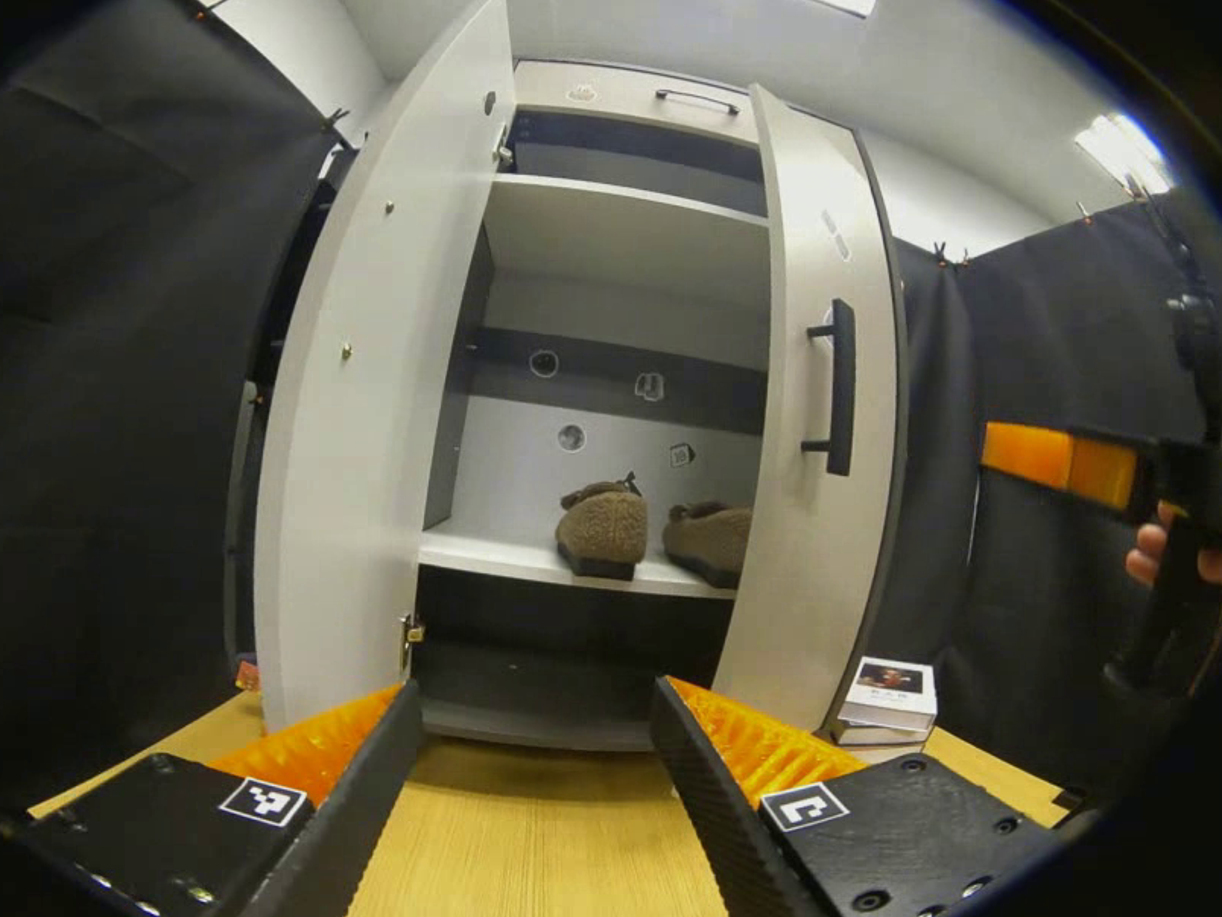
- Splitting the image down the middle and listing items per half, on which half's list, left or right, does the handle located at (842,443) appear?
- right
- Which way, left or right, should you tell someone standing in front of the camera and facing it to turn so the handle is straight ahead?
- left
